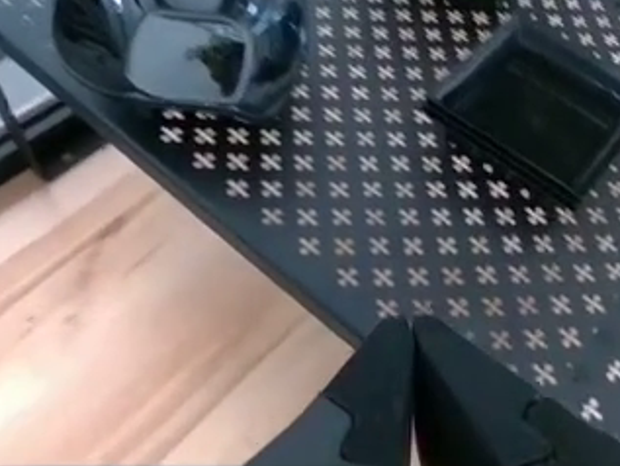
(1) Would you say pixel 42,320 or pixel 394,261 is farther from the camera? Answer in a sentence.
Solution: I think pixel 42,320.
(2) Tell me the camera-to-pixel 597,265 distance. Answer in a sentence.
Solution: That's 20.5 cm.
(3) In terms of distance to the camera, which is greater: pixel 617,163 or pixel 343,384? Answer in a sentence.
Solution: Pixel 617,163, it's more distant.
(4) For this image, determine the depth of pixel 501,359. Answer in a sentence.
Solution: I'd estimate 18.6 cm.
